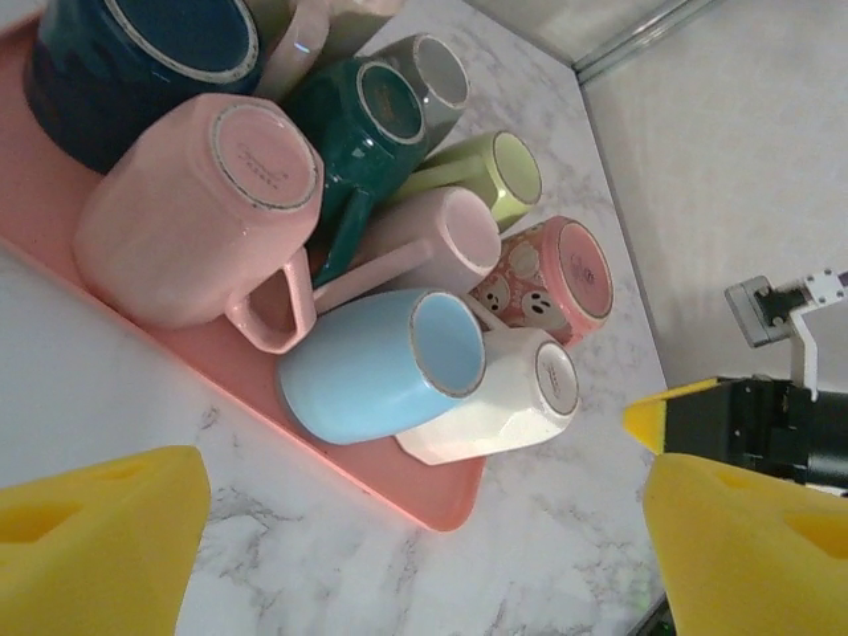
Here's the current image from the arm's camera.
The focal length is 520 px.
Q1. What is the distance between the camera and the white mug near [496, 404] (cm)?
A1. 29.7

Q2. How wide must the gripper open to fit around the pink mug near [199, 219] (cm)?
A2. 10.0

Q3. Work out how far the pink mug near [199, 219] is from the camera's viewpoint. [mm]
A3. 193

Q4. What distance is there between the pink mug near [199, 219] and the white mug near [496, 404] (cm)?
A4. 18.5

